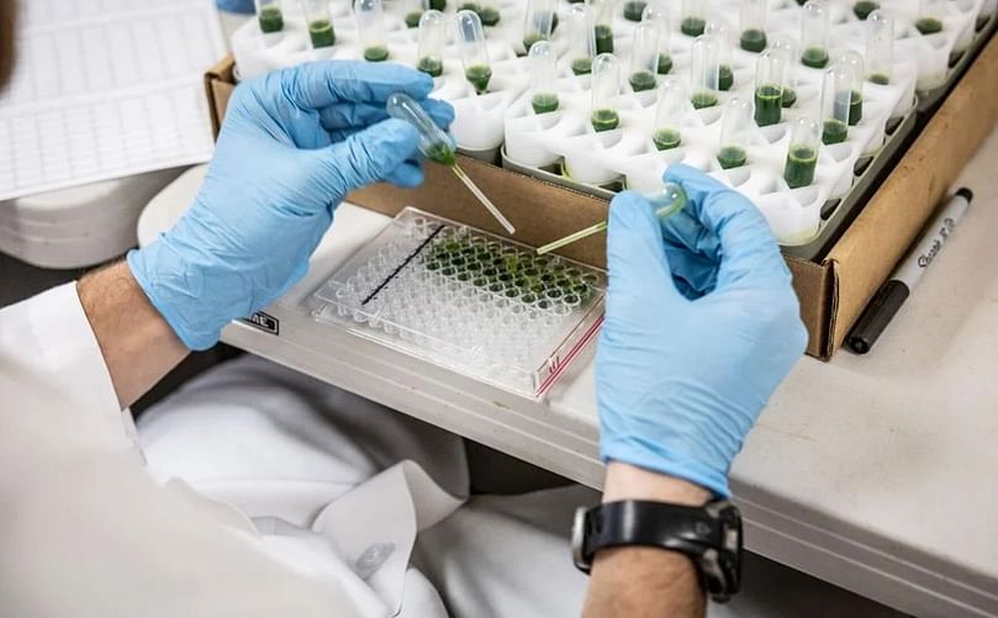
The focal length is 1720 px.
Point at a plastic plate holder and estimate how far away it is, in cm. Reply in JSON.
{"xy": [466, 301], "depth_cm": 82.2}
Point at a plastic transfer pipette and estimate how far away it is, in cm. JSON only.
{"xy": [658, 202], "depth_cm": 76.8}
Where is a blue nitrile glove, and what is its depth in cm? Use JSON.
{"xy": [692, 331], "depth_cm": 71.8}
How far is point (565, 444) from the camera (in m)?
0.789
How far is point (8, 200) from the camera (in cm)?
92.5
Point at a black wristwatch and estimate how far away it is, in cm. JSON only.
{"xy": [669, 534], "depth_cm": 69.8}
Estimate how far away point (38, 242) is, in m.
0.928
